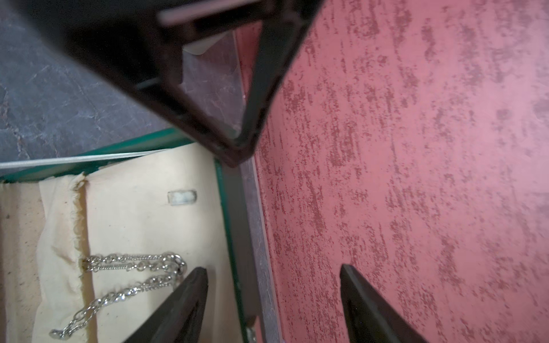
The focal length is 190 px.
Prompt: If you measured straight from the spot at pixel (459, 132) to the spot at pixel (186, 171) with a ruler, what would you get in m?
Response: The Euclidean distance from the spot at pixel (459, 132) to the spot at pixel (186, 171) measures 0.352 m.

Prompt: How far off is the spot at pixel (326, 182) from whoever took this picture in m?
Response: The spot at pixel (326, 182) lies at roughly 0.385 m from the camera.

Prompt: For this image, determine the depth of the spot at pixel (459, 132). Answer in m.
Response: The spot at pixel (459, 132) lies at roughly 0.268 m from the camera.

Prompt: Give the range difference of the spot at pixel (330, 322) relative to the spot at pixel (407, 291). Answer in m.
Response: The distance from the camera to the spot at pixel (330, 322) minus the distance to the spot at pixel (407, 291) comes out to 0.084 m.

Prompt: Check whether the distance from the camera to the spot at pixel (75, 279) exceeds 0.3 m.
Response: no

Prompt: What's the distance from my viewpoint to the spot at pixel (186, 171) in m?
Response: From the viewpoint of this photo, the spot at pixel (186, 171) is 0.121 m away.

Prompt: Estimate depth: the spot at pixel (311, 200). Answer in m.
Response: In this image, the depth of the spot at pixel (311, 200) is roughly 0.406 m.

